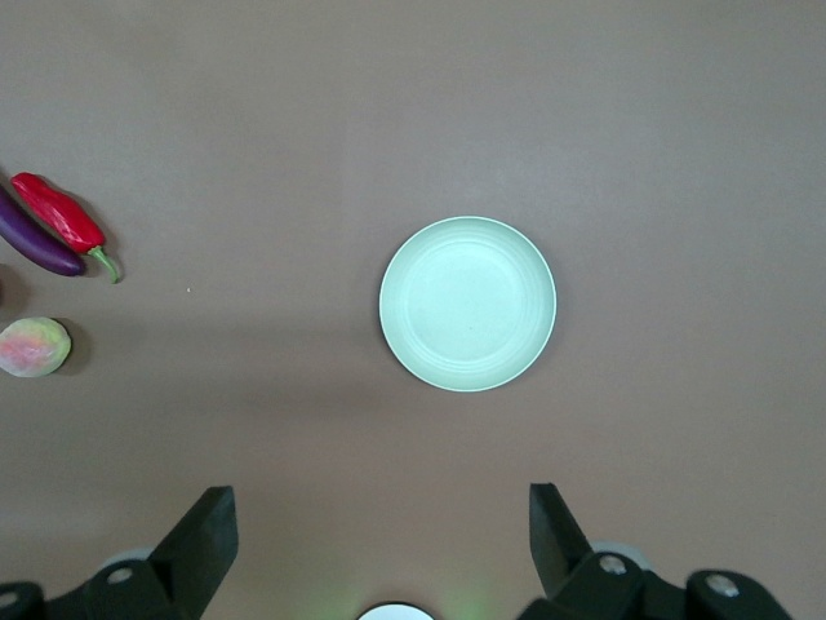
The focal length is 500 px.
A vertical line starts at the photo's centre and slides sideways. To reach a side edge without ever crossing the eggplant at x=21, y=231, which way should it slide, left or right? right
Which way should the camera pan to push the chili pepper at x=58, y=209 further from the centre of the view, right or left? right
